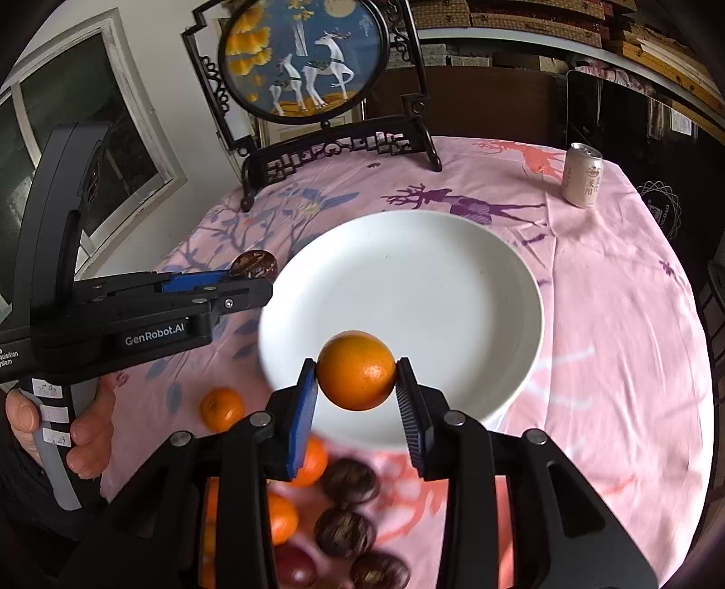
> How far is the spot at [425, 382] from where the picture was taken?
210 millimetres
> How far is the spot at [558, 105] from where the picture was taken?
630 millimetres
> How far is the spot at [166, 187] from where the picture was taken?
1075 millimetres
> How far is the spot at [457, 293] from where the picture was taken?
258 millimetres
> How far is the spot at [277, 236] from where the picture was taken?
406 millimetres
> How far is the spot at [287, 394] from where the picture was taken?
91 millimetres
